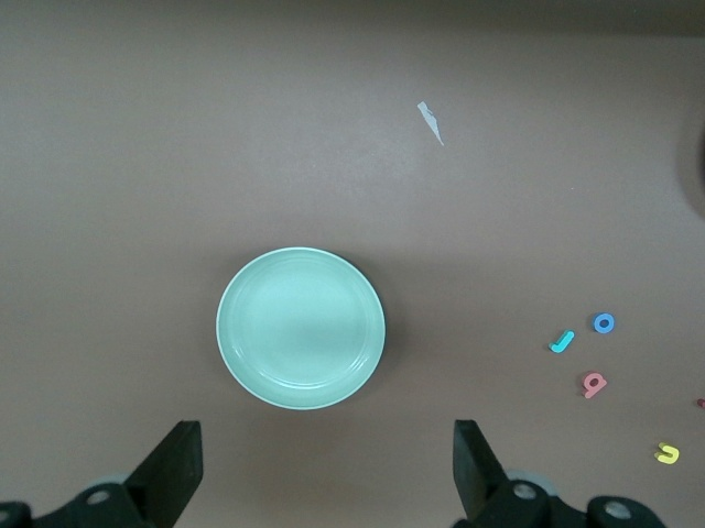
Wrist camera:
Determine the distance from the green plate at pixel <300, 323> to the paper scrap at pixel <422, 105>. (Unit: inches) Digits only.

11.5

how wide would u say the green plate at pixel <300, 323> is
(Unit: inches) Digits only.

7.7

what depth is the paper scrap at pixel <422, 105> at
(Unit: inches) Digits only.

19.0

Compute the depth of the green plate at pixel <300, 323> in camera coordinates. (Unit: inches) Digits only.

20.4

